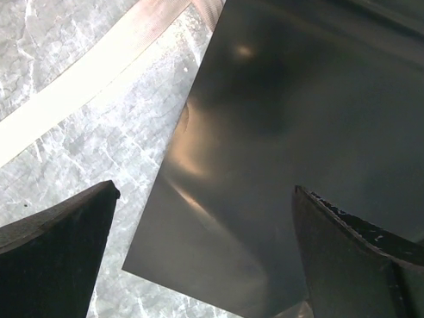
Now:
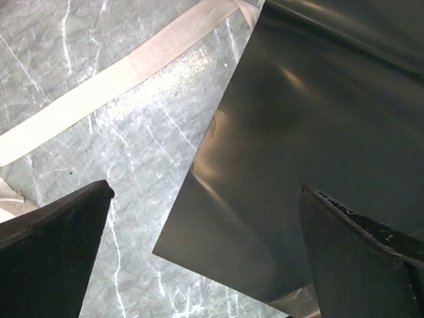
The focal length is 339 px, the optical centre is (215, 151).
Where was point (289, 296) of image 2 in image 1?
[285, 312]
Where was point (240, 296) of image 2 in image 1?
[229, 315]
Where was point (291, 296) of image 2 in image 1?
[288, 313]
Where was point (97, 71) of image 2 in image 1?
[35, 89]
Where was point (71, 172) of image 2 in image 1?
[25, 204]
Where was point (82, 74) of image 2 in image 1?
[17, 94]
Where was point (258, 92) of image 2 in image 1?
[228, 99]
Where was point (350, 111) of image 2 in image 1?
[339, 112]
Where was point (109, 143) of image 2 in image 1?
[62, 170]
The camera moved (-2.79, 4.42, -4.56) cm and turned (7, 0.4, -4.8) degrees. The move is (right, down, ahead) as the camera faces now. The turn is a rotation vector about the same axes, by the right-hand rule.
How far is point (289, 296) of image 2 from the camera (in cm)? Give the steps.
In image 1: (285, 312)
Lens distortion: small
With the camera's turn undone = (285, 312) rotated by (-7, -0.4, 4.8) degrees = (271, 372)
Shift in y = 372 - 296 = 76 px
Pixels from centre = 372 - 151 = 221 px
Depth = (focal length * move down - pixels from centre * move ahead) / shift = (339 * 4.42 - 221 * (-4.56)) / 76 = (1498.38 - (-1007.76)) / 76 = 2506.14 / 76 = 33.0 cm
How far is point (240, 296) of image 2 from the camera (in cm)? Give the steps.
In image 1: (229, 315)
Lens distortion: small
With the camera's turn undone = (229, 315) rotated by (-7, -0.4, 4.8) degrees = (211, 370)
Shift in y = 370 - 296 = 74 px
Pixels from centre = 370 - 151 = 219 px
Depth = (focal length * move down - pixels from centre * move ahead) / shift = (339 * 4.42 - 219 * (-4.56)) / 74 = (1498.38 - (-998.64)) / 74 = 2497.02 / 74 = 33.7 cm
